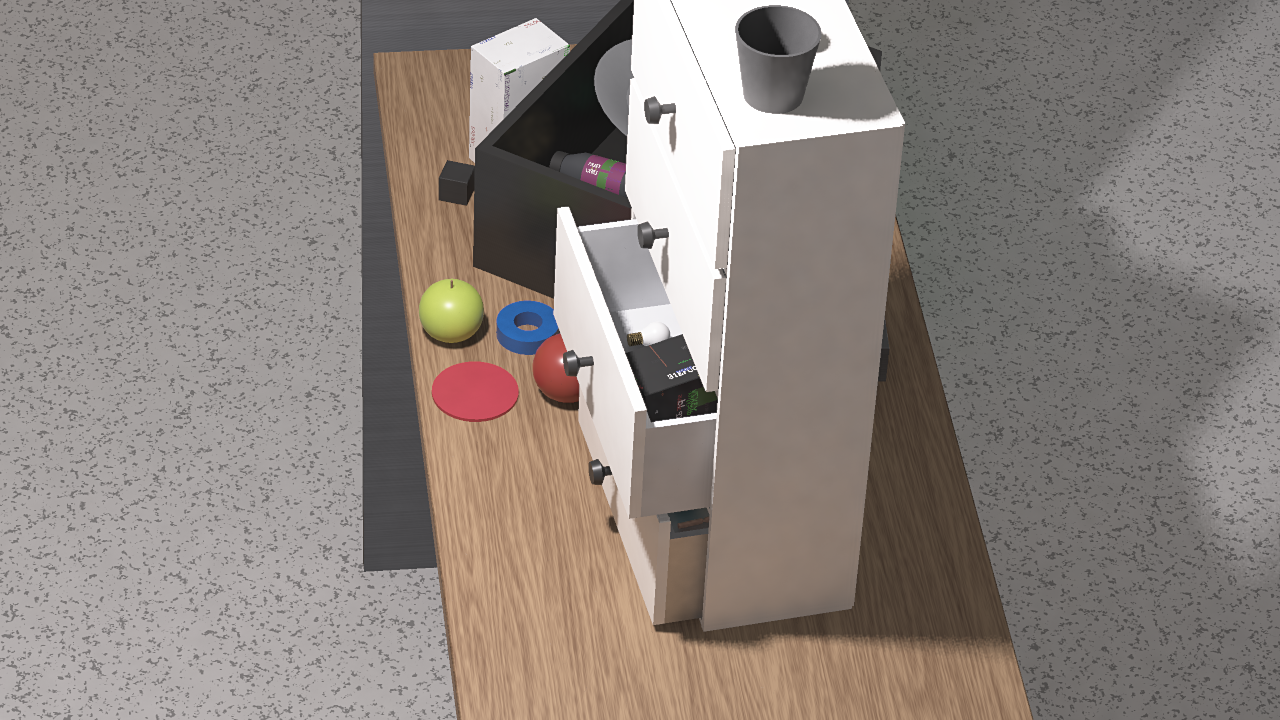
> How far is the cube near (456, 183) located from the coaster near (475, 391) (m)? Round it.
0.3
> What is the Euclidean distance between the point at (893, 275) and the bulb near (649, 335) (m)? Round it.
0.5
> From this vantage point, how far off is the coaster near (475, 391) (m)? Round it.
4.5
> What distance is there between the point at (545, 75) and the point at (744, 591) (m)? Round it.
0.8
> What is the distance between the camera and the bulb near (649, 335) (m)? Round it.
4.3
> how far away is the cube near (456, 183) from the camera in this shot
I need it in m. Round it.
4.7
